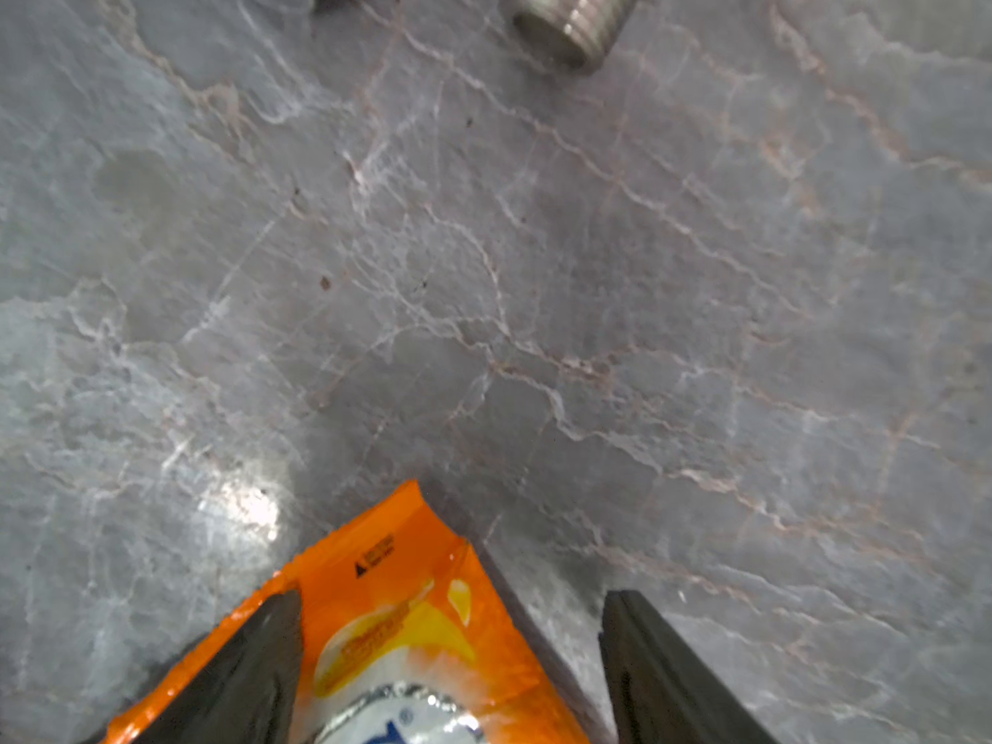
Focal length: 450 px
* **distance, fingertips to the orange candy bag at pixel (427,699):** 13 millimetres
